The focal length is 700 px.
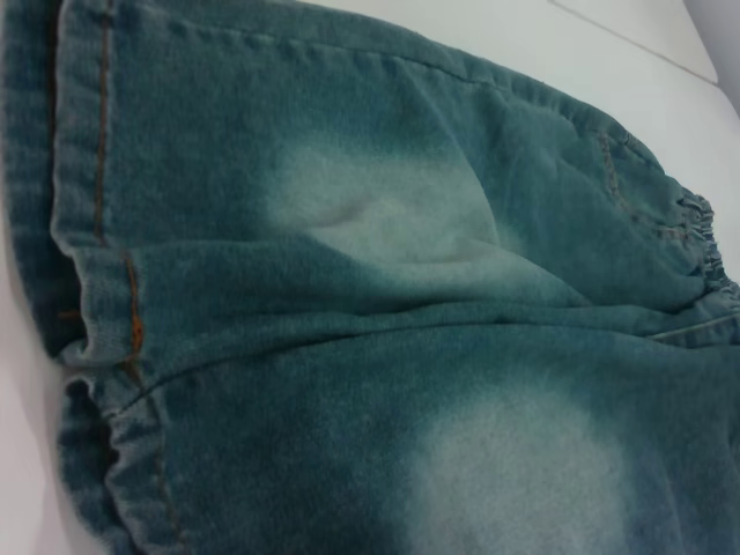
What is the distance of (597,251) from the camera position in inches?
16.86

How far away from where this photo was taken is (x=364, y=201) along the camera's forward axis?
0.305 metres

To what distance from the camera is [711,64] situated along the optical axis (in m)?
0.858

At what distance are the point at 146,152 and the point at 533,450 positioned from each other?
20.6cm

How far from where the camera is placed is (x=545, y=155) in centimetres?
42.2

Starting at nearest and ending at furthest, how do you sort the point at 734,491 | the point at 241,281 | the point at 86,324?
the point at 86,324, the point at 241,281, the point at 734,491

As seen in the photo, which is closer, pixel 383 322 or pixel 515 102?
pixel 383 322

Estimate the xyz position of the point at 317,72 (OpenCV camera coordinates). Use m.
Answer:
(-0.020, -0.095, 0.320)

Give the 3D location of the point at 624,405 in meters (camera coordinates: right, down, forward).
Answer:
(0.138, 0.065, 0.375)

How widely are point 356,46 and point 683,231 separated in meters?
0.295

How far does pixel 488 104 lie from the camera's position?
1.321 feet

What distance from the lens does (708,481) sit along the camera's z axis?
407 mm

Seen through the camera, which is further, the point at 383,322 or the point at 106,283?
the point at 383,322

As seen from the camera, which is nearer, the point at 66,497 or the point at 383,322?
the point at 66,497

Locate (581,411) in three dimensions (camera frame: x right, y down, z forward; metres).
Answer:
(0.107, 0.064, 0.348)

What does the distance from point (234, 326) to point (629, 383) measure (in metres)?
0.240

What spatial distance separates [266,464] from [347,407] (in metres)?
0.037

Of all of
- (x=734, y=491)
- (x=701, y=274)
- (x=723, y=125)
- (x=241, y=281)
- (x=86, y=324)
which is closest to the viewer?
(x=86, y=324)

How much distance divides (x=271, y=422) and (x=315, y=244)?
6.6 cm

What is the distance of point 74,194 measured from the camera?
0.222 meters

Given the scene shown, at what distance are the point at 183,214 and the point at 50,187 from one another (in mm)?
43

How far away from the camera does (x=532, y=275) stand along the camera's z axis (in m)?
0.350

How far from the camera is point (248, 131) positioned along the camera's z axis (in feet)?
0.922
